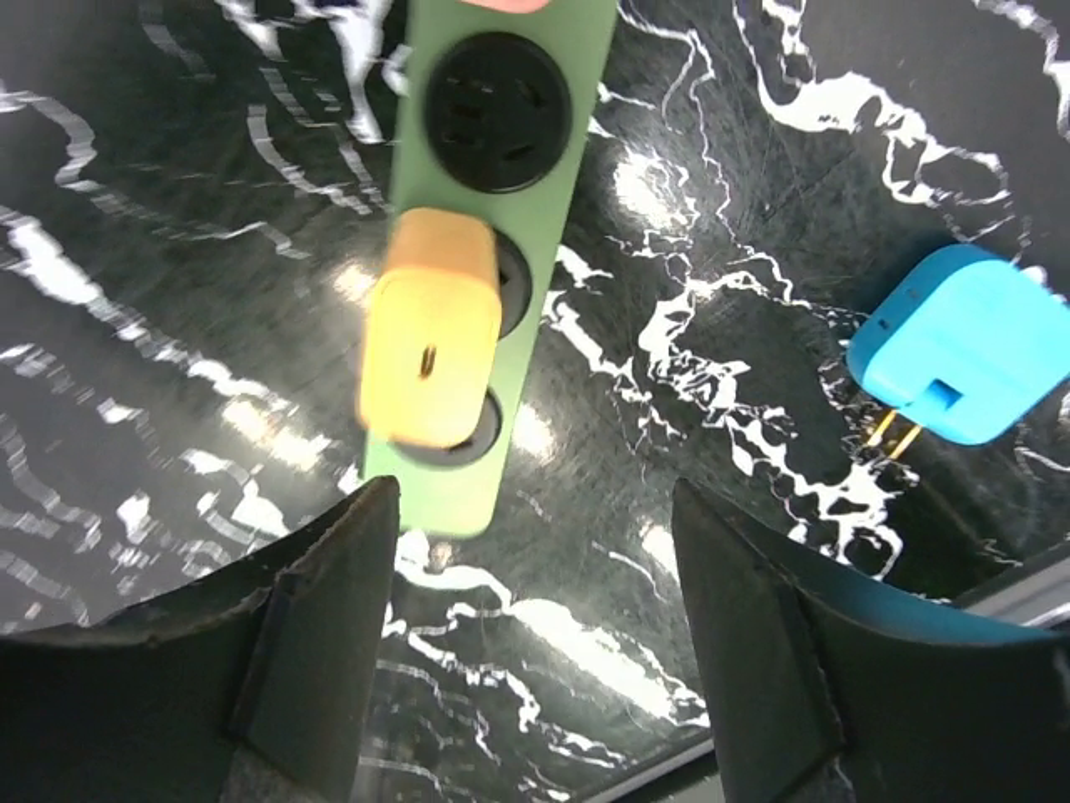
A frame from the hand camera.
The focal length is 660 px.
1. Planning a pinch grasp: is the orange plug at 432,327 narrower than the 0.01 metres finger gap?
nope
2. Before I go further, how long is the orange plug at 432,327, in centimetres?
5.6 centimetres
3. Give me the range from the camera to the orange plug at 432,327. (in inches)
5.4 inches
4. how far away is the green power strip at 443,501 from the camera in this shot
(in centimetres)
22.1 centimetres
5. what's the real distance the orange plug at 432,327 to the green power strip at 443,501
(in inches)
3.8 inches
